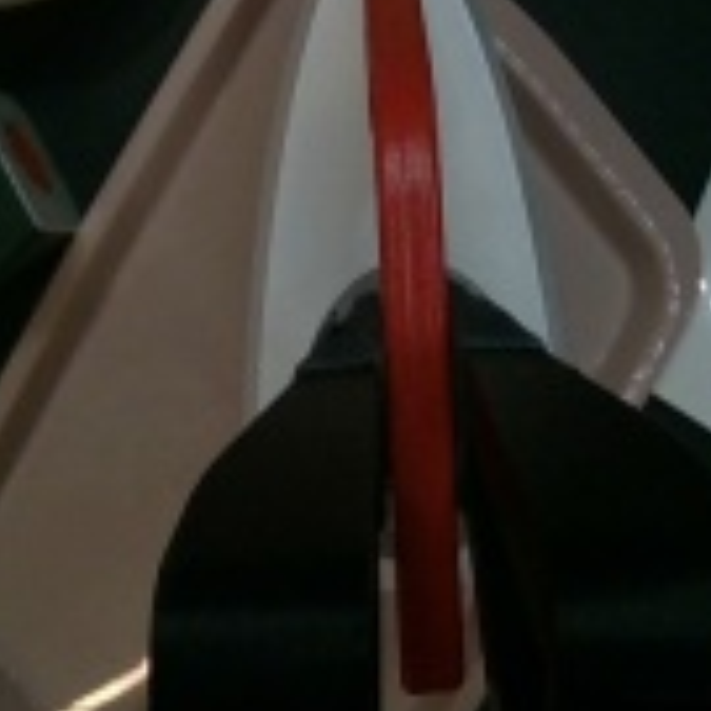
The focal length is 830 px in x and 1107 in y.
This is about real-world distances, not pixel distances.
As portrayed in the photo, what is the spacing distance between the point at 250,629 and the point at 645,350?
0.588 ft

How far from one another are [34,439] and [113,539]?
0.031m

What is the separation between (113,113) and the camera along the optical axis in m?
0.233

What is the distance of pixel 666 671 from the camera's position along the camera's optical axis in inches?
2.88

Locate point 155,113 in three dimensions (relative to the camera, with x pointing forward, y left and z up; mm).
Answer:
(221, 54, 49)

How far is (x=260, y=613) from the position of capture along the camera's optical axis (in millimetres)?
74

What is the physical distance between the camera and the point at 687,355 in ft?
0.767

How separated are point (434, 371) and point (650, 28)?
0.523 feet

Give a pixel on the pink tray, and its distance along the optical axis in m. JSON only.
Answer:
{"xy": [65, 534], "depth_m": 0.240}

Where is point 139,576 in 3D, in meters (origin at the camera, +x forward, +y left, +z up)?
(0.241, 0.061, -0.046)

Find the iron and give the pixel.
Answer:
[387,113]

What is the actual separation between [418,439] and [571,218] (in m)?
0.140

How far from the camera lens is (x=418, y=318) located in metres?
0.106

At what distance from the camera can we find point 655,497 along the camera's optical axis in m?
0.080

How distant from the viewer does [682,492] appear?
8.0 cm

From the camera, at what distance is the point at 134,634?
0.242 m
